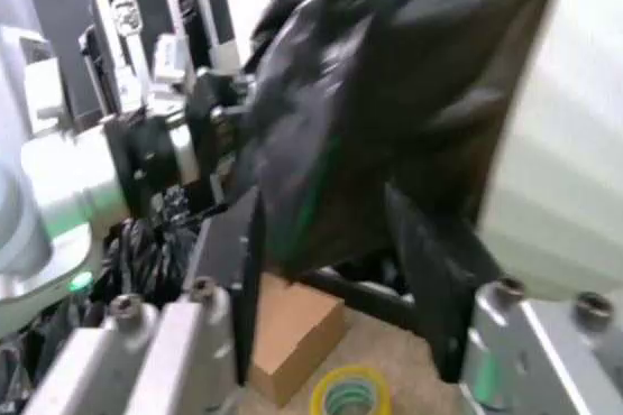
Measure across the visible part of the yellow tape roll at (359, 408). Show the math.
Physical span ~ 11.9 cm
Opposite edges: (310, 408), (390, 408)
Span in pixels = 390 - 310 = 80 px
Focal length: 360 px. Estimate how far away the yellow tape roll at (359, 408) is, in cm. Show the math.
Distance = focal length * physical span / span in pixels = 360 * 11.9 / 80 = 53.5 cm
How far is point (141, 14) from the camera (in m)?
1.097
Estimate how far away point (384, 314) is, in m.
0.725
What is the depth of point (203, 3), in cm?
141.9
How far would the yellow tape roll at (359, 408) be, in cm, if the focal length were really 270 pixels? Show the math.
Distance = focal length * physical span / span in pixels = 270 * 11.9 / 80 = 40.2 cm
